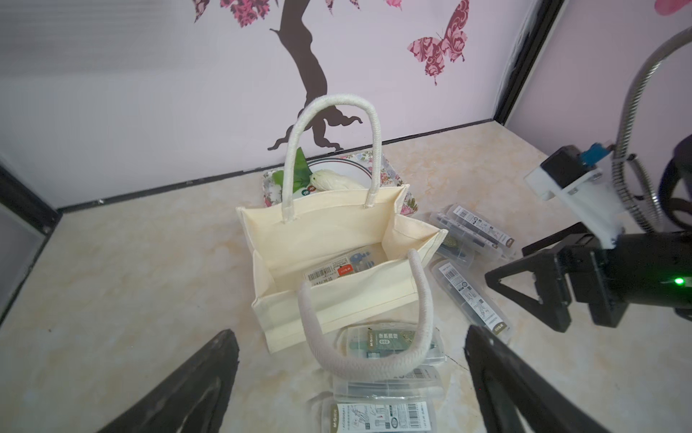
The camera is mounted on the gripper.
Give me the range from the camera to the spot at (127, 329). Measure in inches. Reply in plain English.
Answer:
It's roughly 13 inches from the lens.
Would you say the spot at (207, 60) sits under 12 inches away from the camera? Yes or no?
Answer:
no
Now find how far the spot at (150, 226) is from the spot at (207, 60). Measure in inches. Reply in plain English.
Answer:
About 12 inches apart.
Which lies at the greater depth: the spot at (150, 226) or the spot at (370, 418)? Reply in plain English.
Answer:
My answer is the spot at (150, 226).
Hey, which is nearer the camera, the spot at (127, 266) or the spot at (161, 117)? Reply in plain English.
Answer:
Should be the spot at (127, 266).
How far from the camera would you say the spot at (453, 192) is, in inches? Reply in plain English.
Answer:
21 inches or so.
